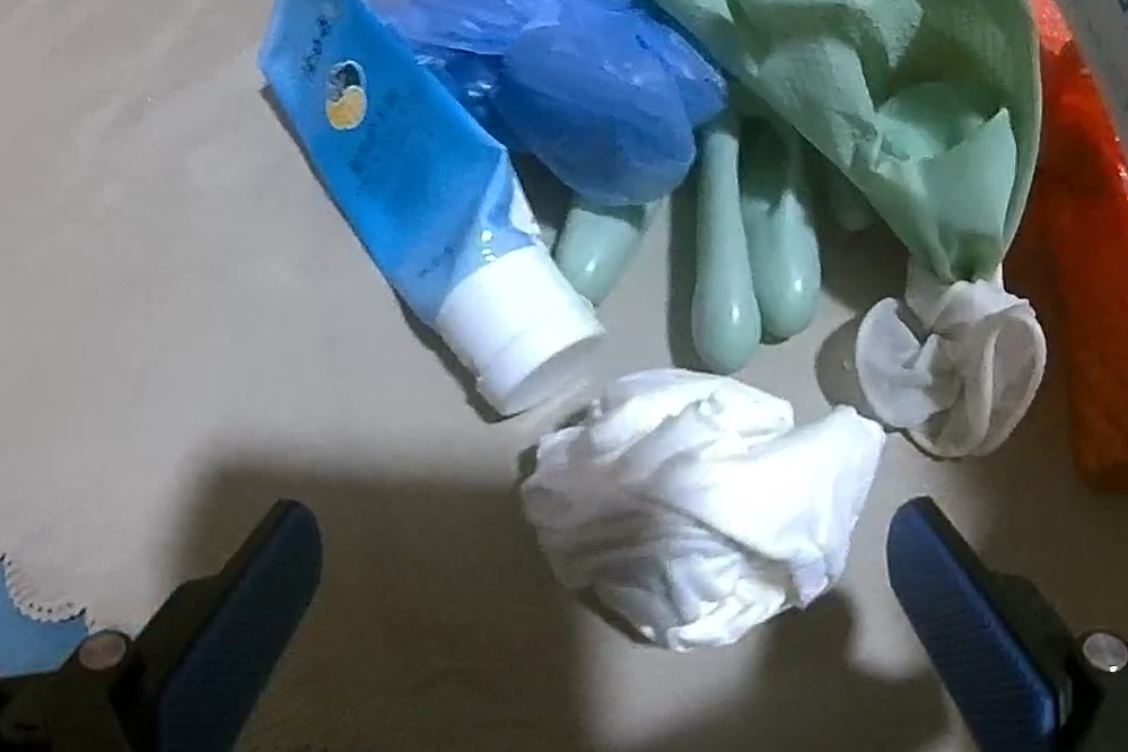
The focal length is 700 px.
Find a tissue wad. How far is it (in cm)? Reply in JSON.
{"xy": [692, 504], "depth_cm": 9.6}
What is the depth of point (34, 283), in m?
0.165
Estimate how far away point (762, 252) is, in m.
0.150
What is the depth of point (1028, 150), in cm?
11.5
